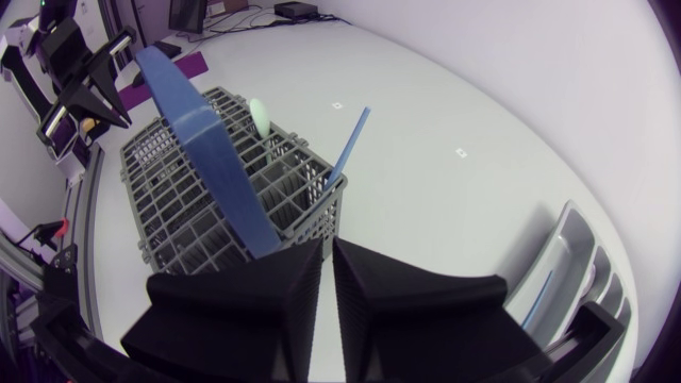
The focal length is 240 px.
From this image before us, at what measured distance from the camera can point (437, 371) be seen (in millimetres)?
28

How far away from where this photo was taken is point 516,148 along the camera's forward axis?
1.212 feet

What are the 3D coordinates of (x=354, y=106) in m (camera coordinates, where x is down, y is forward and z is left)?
(-0.133, 0.429, -0.044)

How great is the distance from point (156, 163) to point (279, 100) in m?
0.306

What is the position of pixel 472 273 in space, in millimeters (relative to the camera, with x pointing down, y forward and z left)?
(112, 235, -168)

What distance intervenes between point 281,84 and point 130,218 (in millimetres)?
397

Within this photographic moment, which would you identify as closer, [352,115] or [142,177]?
[142,177]

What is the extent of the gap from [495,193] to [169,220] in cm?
40.0

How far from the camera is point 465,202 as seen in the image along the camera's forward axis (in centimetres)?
29.7

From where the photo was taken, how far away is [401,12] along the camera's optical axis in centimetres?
59.4

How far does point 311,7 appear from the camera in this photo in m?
0.853

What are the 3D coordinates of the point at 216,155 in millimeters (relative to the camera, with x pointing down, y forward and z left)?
(-8, 77, 40)

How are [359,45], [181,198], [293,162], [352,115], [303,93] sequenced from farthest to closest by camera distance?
[359,45] > [303,93] > [352,115] > [293,162] > [181,198]

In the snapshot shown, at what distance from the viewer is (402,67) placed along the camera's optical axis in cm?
54.8

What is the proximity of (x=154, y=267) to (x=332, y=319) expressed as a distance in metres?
0.170

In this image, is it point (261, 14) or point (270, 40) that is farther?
point (261, 14)

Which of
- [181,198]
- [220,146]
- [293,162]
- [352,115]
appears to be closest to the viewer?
[220,146]

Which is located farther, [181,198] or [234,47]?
[234,47]

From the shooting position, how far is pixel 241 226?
103 millimetres

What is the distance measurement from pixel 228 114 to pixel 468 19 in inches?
23.53

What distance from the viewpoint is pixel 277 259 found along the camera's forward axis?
0.066 meters

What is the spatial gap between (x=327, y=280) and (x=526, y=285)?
8.52 inches

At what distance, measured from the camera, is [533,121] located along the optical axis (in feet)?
1.359
